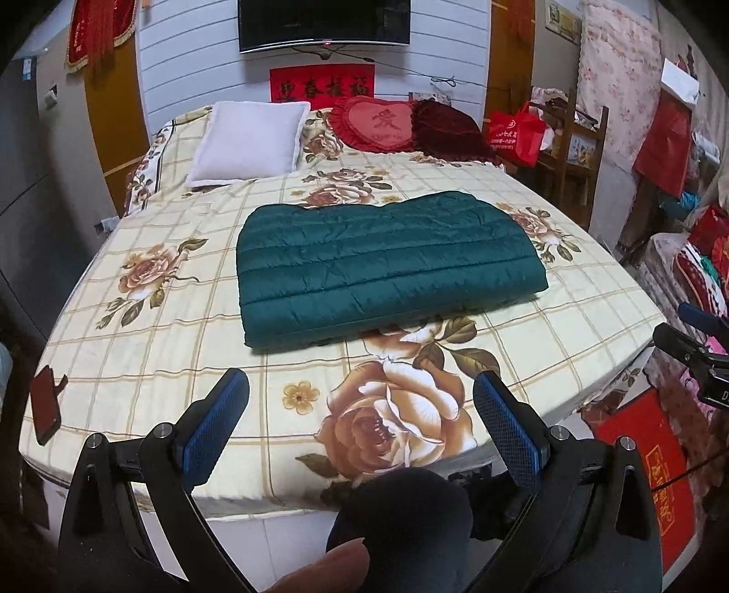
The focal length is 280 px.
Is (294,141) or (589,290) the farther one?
(294,141)

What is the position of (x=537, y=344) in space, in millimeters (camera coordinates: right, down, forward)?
(263, 68, 356)

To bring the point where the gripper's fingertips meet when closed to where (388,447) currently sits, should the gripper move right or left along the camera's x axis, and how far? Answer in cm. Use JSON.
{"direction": "right", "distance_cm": 3.0}

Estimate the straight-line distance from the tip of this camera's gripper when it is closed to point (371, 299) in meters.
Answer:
0.207

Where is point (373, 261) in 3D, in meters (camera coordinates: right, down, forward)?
(0.016, -0.046, 0.353)

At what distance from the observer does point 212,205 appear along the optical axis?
672mm

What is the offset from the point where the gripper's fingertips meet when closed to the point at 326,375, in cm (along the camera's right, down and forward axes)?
(-4.2, 5.9, 20.2)

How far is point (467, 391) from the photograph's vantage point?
314 millimetres

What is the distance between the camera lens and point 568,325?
1.237 ft

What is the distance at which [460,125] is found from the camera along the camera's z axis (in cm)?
119.7

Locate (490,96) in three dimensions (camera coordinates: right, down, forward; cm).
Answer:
(72.0, -112.9, 114.2)

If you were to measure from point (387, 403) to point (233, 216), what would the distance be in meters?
0.577

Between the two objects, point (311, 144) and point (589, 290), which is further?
point (311, 144)

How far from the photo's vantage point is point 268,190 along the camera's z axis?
0.747 meters

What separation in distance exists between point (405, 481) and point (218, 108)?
1.229m

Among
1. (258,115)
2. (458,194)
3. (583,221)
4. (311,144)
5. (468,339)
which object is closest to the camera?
(468,339)

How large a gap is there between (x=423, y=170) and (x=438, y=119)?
57.3 centimetres

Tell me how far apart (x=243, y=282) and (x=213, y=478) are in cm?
24.3

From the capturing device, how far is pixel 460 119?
119.9 cm

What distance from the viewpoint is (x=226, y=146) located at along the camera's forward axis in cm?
78.7

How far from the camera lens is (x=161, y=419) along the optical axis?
267mm

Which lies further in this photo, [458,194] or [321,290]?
[458,194]

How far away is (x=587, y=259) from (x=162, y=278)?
0.958m

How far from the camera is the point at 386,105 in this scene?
1.096 m

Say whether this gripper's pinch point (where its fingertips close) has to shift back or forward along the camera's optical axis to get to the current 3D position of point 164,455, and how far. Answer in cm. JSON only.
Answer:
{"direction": "back", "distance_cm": 7.5}

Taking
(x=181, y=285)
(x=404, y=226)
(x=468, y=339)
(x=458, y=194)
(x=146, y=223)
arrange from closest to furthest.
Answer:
(x=468, y=339) → (x=404, y=226) → (x=181, y=285) → (x=458, y=194) → (x=146, y=223)

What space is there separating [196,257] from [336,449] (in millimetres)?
473
